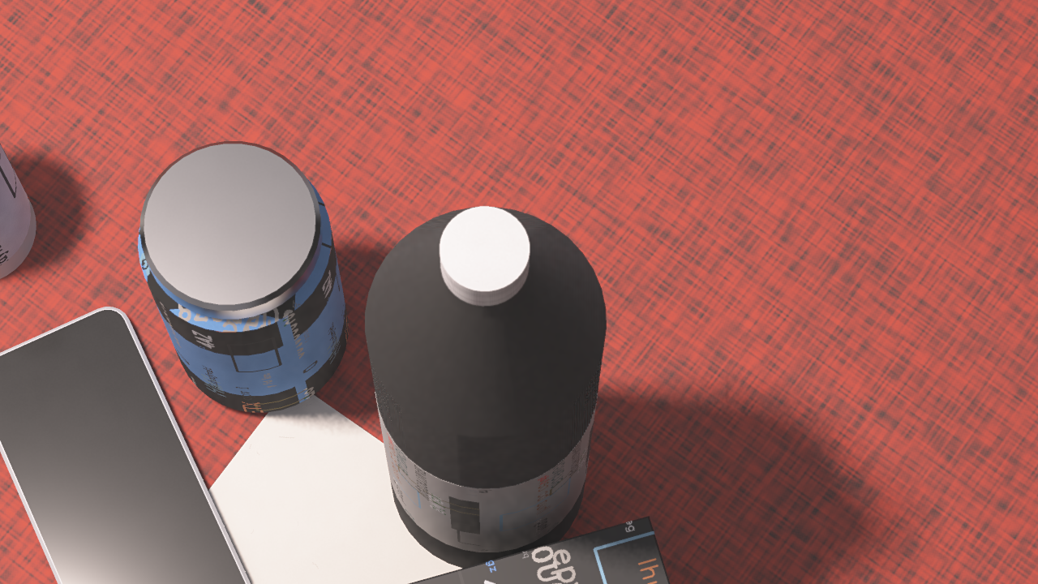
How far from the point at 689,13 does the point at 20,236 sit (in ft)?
1.10

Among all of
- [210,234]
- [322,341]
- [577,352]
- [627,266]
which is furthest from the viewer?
[627,266]

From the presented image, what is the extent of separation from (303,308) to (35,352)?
0.17 meters

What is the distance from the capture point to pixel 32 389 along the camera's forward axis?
3.681ft

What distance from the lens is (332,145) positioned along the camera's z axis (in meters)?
1.17

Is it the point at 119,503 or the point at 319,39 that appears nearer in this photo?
the point at 119,503

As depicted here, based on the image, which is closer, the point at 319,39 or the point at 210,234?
the point at 210,234

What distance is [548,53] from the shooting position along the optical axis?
1.19m

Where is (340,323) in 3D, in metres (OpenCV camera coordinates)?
(-0.079, 0.014, 1.097)

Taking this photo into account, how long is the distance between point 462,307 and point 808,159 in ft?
1.22

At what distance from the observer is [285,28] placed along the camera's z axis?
1189mm

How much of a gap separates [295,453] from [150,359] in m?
0.08

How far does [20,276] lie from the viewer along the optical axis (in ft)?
3.77

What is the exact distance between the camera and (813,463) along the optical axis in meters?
1.12

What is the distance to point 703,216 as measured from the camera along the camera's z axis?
3.808 ft

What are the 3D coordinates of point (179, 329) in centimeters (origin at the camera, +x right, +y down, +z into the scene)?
(-14.1, 1.6, 103.0)

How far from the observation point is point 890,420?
1130 millimetres
